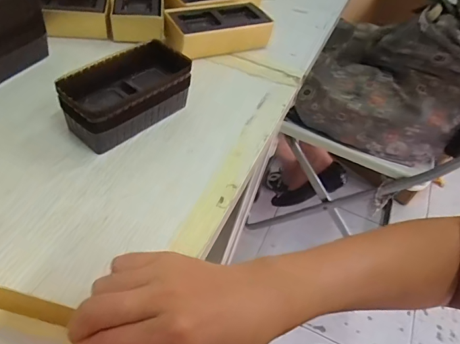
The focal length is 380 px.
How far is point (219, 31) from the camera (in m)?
0.431
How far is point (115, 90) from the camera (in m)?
0.325
